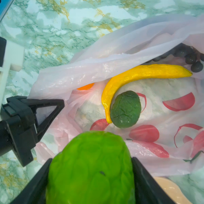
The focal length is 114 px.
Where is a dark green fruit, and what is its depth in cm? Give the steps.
Location: (125, 109)
Endpoints: (110, 112), (141, 107)
Span in pixels = sqrt((141 - 110)**2 + (112 - 107)**2) = 31 px
True span ~ 5.8 cm
Depth = focal length * true span / span in pixels = 114 * 5.8 / 31 = 21.3 cm
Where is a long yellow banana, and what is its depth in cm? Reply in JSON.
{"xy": [138, 74], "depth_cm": 23.3}
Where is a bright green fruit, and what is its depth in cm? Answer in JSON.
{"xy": [89, 178], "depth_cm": 6.3}
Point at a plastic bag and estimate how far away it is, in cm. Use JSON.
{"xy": [112, 60], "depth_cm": 13.8}
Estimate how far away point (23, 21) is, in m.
0.33
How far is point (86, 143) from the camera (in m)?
0.08
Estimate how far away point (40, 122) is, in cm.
18.2
